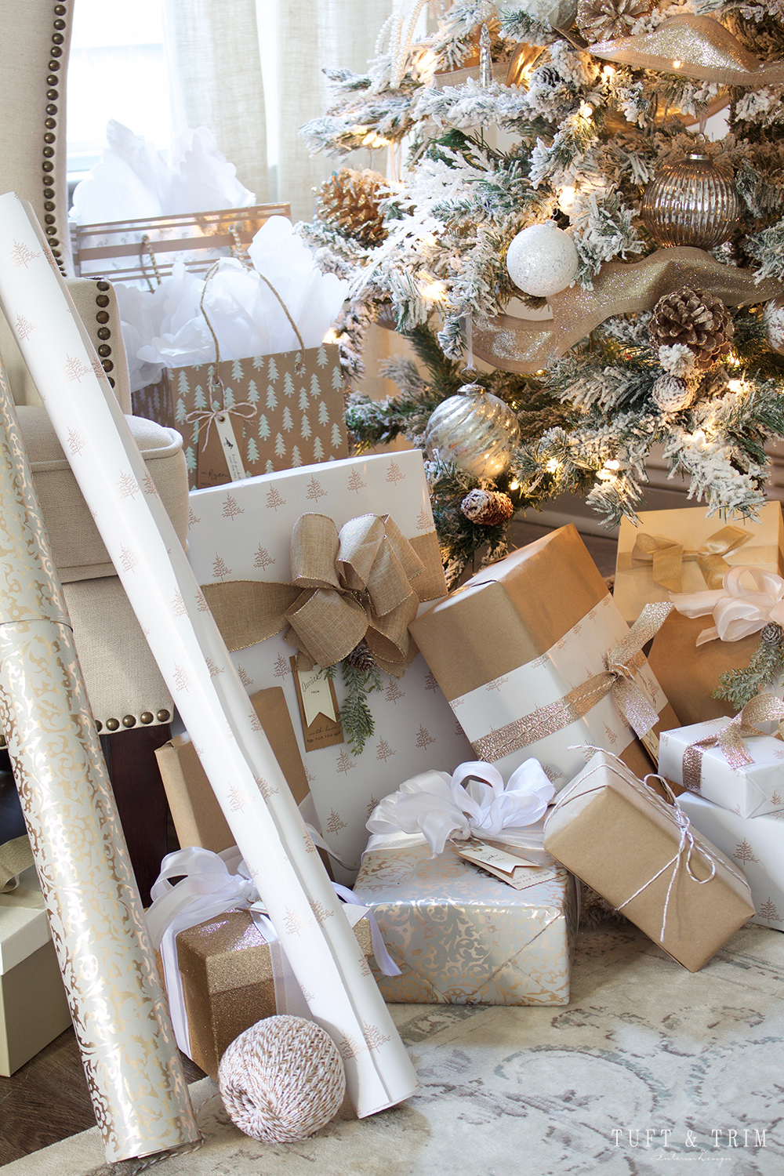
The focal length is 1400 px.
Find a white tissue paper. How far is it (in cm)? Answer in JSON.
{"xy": [230, 308], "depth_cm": 147.7}
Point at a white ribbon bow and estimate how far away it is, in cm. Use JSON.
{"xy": [216, 898], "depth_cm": 109.6}
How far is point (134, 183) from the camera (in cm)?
168.8
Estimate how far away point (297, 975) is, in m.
1.02
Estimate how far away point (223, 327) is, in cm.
148.0
